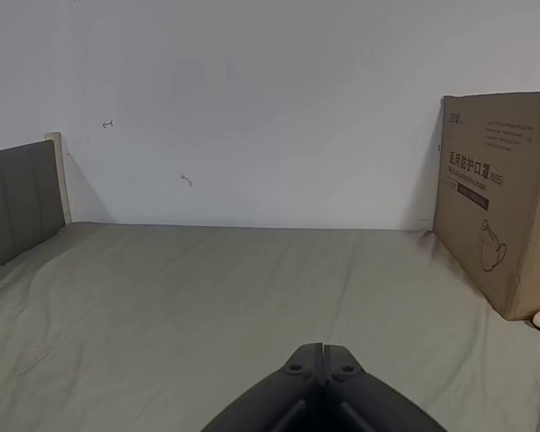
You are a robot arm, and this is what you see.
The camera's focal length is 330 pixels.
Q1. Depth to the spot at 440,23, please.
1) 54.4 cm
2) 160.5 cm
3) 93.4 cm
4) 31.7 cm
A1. 3) 93.4 cm

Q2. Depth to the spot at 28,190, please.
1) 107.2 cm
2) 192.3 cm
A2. 1) 107.2 cm

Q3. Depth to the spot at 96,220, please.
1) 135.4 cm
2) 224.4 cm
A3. 1) 135.4 cm

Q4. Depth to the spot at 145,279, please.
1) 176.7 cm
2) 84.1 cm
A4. 2) 84.1 cm

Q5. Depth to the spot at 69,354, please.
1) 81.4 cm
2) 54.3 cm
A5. 2) 54.3 cm

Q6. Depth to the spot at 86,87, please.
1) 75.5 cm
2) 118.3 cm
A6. 2) 118.3 cm

